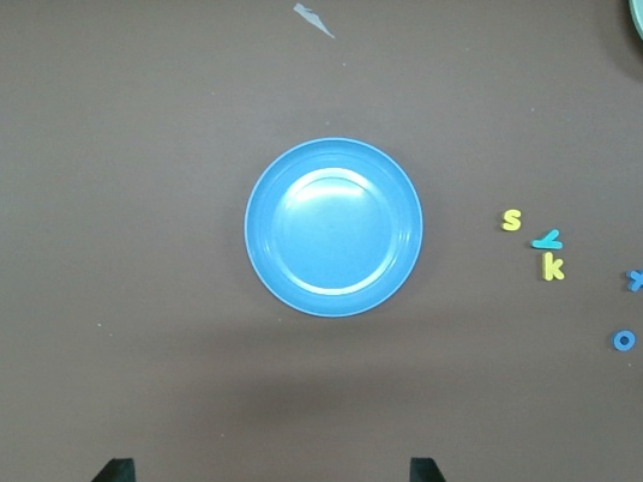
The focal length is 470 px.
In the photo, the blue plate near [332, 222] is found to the right of the gripper.
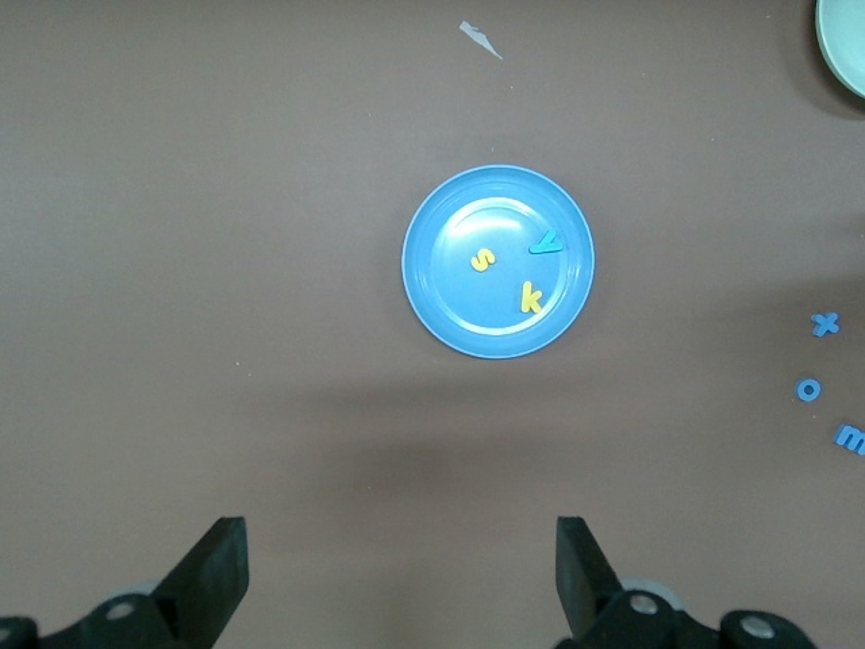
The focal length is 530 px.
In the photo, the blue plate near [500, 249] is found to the right of the gripper.
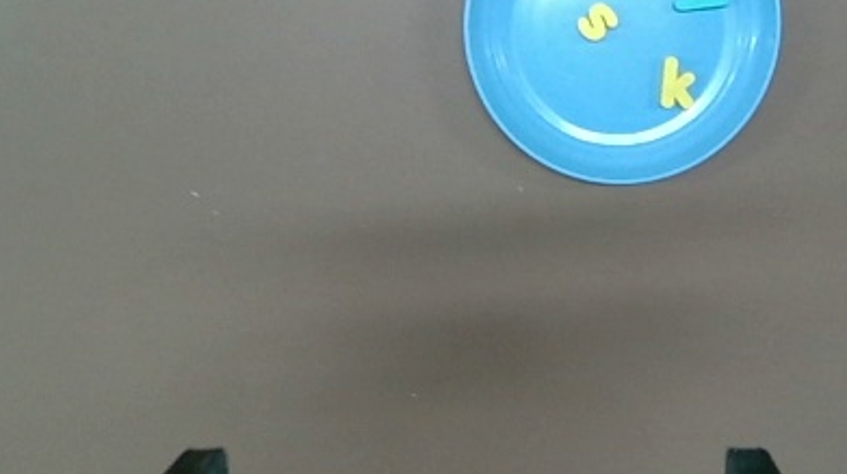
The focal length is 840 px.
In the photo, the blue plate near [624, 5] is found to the right of the gripper.
